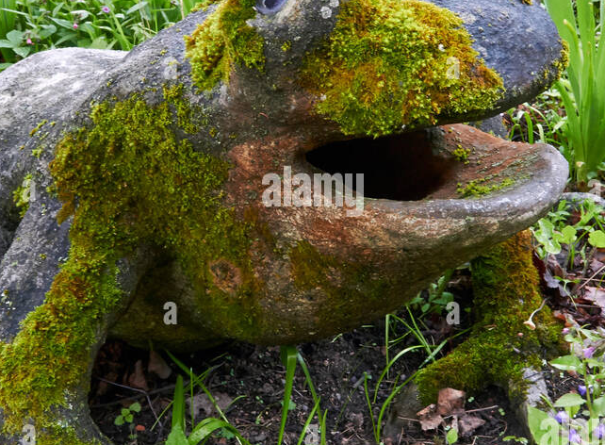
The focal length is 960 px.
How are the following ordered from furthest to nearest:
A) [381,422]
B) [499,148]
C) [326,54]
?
[381,422]
[499,148]
[326,54]

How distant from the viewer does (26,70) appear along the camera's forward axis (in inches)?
102

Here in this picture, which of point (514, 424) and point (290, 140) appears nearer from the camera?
point (290, 140)

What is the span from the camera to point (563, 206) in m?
2.86

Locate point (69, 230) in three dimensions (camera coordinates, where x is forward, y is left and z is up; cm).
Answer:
(209, 51, -2)

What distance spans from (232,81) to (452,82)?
41 centimetres

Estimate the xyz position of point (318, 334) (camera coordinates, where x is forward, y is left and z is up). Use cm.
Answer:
(203, -4, -24)

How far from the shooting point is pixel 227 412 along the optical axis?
8.14ft

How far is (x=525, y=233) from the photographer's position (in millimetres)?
2490

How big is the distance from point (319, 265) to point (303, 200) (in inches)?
5.4

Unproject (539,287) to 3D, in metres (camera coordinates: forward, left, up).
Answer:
(2.65, -0.66, -0.18)

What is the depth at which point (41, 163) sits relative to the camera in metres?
2.22

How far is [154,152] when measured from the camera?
77.6 inches

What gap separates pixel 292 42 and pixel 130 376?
1288mm

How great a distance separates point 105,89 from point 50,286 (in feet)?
1.45

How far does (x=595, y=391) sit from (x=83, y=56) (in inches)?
63.7

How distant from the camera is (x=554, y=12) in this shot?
2.84 metres

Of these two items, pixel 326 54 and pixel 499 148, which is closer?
pixel 326 54

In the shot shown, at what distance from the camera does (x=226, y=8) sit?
1.71 meters

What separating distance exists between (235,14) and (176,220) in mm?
507

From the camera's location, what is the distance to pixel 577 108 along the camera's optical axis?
2.92 meters

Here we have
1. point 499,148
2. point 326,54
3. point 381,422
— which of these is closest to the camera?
point 326,54
